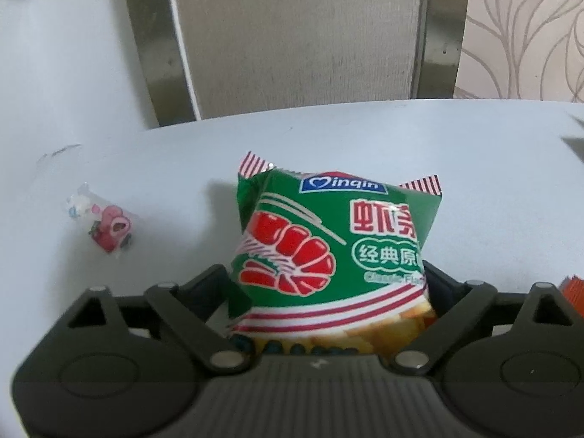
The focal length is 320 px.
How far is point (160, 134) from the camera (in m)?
0.27
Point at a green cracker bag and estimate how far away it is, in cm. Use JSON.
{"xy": [328, 268], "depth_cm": 9.2}
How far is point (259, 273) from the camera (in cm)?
9.2
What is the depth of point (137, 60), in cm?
34.6
